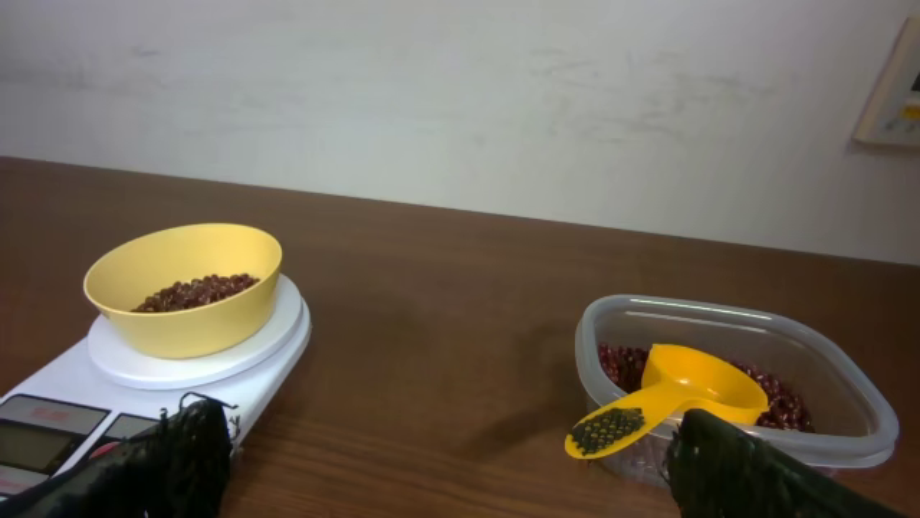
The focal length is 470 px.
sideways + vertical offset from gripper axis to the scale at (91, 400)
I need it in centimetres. 22.8 centimeters to the left, 12.9 centimeters down.
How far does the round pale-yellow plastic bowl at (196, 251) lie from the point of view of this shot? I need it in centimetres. 36.6 centimeters.
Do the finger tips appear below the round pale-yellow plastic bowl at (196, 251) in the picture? Yes.
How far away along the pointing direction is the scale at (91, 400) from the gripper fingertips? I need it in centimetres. 15.1 centimeters.
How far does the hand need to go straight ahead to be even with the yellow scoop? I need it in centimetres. 12.5 centimeters.
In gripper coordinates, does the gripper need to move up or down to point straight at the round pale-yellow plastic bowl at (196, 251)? Down.
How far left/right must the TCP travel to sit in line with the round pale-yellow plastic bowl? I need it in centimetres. 20.7 centimeters to the left.
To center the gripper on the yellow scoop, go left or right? Right.
